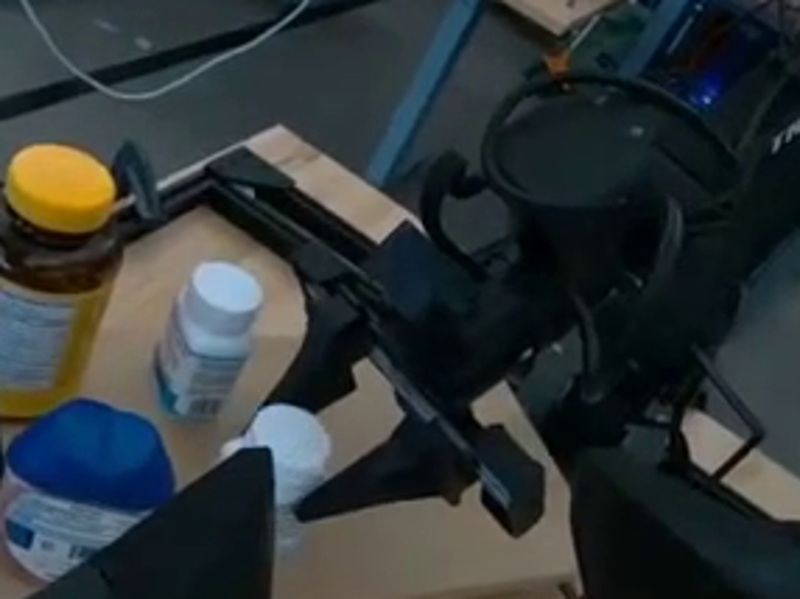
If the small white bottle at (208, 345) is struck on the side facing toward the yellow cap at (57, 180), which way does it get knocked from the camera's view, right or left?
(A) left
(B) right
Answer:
(B)
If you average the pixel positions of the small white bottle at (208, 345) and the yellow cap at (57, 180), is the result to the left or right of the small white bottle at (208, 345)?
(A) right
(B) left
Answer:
(B)
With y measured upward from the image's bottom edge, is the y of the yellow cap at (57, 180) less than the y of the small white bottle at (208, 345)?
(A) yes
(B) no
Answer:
(B)
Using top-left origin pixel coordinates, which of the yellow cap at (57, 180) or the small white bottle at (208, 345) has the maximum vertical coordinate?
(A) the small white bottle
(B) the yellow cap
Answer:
(A)
